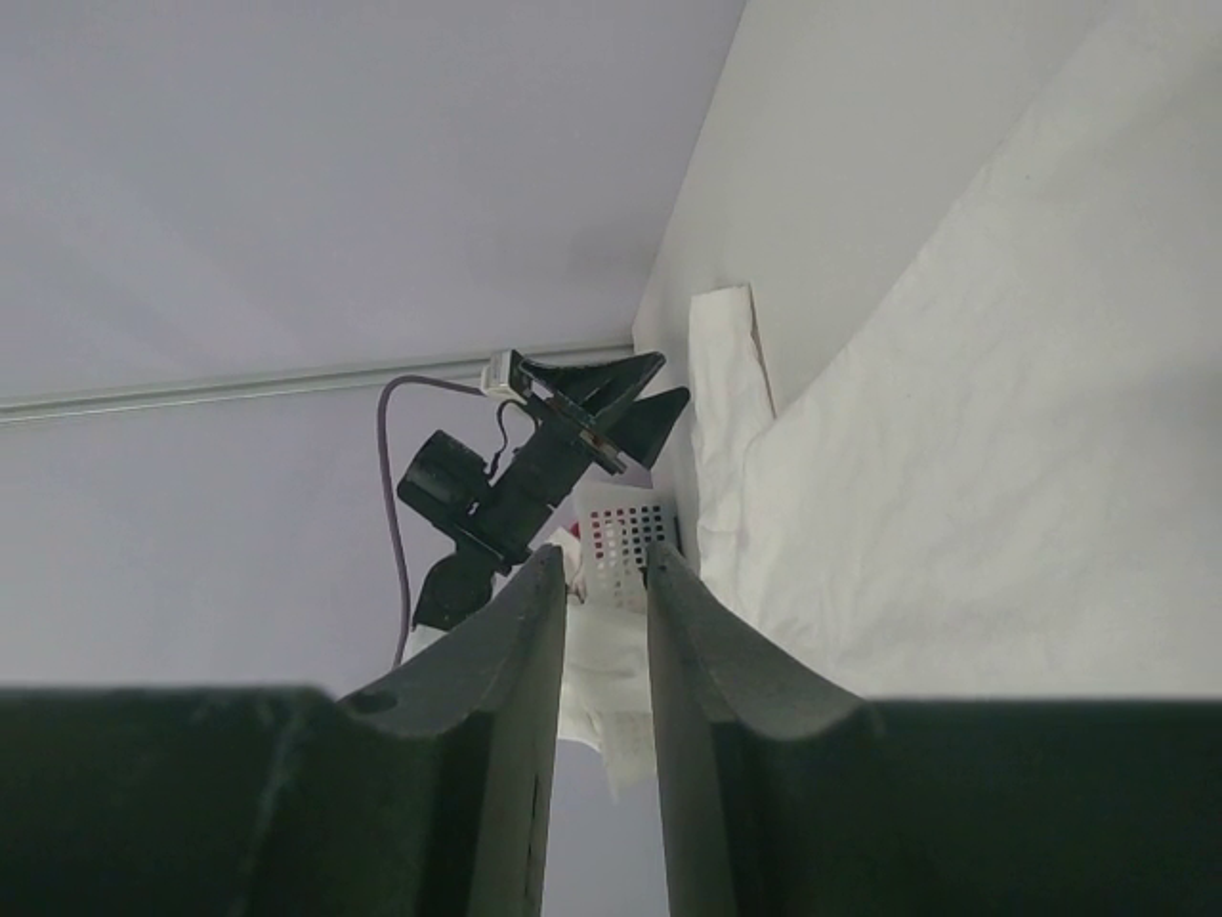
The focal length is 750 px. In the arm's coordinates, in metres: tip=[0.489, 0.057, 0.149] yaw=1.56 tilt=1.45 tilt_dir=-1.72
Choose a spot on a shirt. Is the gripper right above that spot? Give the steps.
Shirt: pixel (993, 421)
Spot straight below the gripper: (1202, 495)
Gap right in the picture ~ -0.067 m
Gap up in the picture ~ -0.033 m (as if seen from straight overhead; perspective puts the point's pixel above the landing spot)
Picture right, in the arm's axes = (cos(yaw), sin(yaw)) = (cos(1.56), sin(1.56)) = (0.011, 1.000)
Picture up, in the arm's axes = (-sin(yaw), cos(yaw)) = (-1.000, 0.011)
Move = gap right * picture right + gap up * picture up = -0.067 * (0.011, 1.000) + (-0.033) * (-1.000, 0.011) = (0.032, -0.067) m
Goal = tip + move = (0.489, 0.057) + (0.032, -0.067) = (0.521, -0.010) m
Distance to move = sqrt(0.032**2 + (-0.067)**2) = 0.074 m
Lined up (within 0.02 m)? 0.074 >= 0.02, so no
